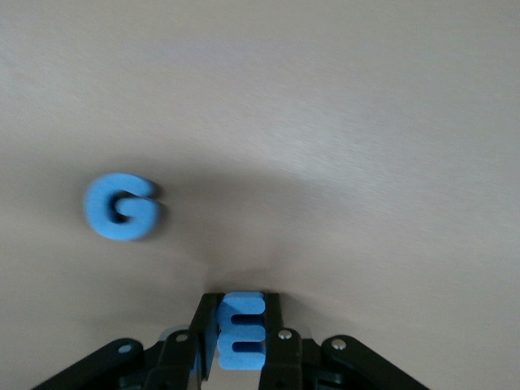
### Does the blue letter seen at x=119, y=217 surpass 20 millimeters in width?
yes

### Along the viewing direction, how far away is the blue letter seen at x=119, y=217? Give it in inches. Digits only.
5.9

